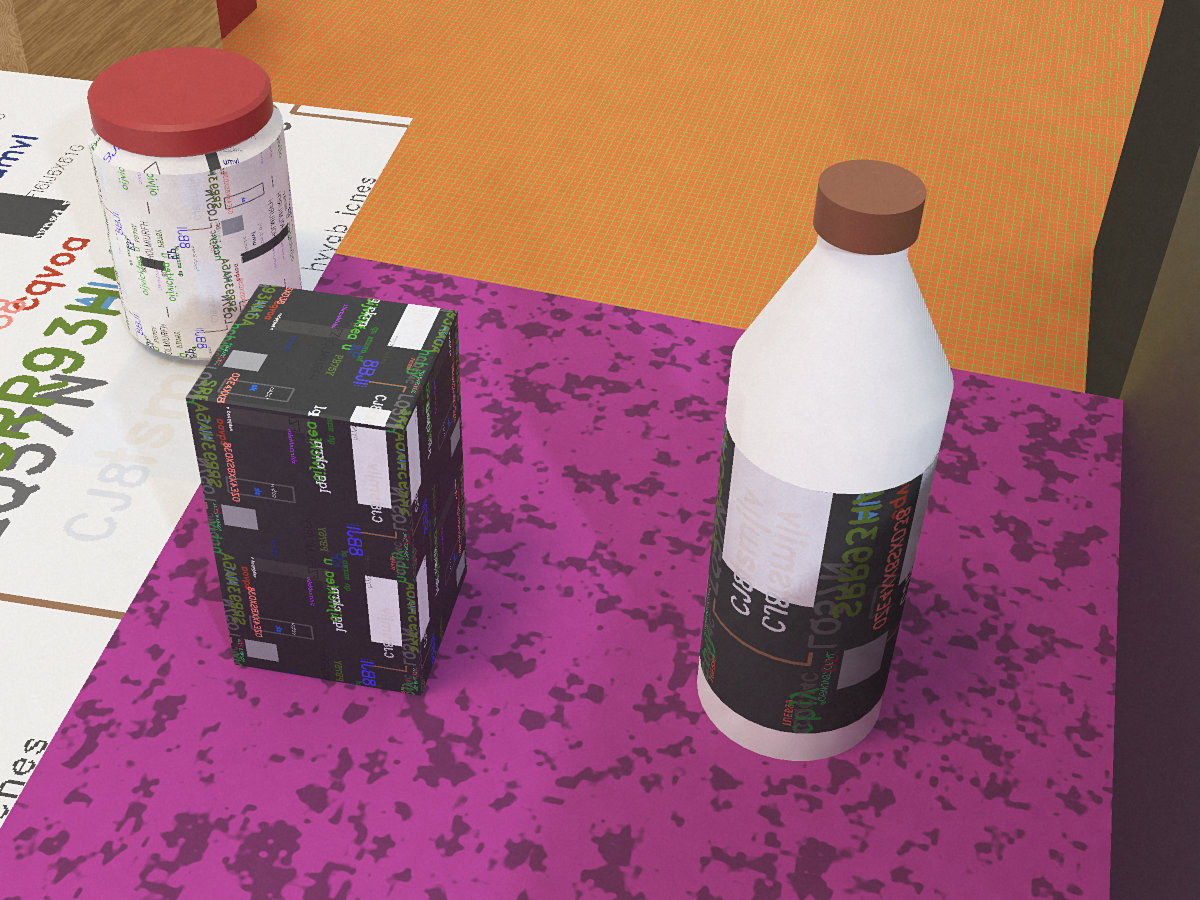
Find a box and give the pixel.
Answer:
[335, 484]

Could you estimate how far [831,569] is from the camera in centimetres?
47.3

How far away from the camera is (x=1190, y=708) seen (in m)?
0.434

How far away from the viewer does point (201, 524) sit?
0.617 meters

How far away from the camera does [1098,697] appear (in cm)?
56.1

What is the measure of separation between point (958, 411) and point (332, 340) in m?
0.313

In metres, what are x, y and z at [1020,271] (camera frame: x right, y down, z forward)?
(0.572, -0.243, 2.069)

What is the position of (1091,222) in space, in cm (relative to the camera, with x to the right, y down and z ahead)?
(70.2, -32.5, 217.2)

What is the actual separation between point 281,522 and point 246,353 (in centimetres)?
5.7

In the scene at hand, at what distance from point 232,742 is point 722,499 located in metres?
0.194

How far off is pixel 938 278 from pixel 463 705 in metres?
1.616

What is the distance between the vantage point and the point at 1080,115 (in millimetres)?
2422

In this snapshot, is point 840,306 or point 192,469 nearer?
point 840,306

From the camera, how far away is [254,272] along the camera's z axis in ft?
2.216

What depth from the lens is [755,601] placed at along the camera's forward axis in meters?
0.493

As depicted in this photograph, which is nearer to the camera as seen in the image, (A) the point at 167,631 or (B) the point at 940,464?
(A) the point at 167,631

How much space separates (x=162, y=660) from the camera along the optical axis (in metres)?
0.560

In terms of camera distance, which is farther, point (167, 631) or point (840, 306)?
point (167, 631)
